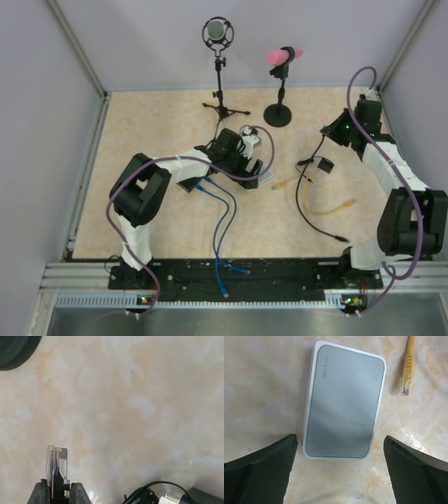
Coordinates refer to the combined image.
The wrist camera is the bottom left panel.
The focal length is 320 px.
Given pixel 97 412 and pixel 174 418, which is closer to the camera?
pixel 174 418

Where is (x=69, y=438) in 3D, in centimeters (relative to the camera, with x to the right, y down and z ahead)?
(-4.2, 1.8, 31.1)

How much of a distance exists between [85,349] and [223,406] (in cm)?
13.0

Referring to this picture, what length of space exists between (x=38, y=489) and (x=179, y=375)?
0.17 metres

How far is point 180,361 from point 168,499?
0.359 ft

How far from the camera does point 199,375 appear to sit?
25.9cm

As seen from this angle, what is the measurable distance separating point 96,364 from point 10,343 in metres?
0.09

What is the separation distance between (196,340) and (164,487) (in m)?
0.12

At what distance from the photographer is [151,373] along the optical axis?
27.5cm

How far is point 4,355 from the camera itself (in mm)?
324

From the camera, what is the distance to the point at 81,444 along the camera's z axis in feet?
1.00

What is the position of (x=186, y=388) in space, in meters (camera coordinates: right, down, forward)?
(0.057, -0.024, 0.264)

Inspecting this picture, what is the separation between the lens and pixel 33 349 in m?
0.32

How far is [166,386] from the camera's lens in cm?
27.0

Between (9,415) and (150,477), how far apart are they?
168 millimetres

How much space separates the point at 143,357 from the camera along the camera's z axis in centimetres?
27.8

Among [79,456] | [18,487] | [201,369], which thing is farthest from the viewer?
[18,487]

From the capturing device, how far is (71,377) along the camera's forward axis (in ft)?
1.01

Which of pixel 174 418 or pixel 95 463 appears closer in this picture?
pixel 174 418

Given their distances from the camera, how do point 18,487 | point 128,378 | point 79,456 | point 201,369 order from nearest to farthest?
point 201,369
point 128,378
point 79,456
point 18,487

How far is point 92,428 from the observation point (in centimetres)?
30.0

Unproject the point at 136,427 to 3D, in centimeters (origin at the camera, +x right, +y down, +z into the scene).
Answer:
(2.0, 0.7, 28.2)

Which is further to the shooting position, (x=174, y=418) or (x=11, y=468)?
(x=11, y=468)
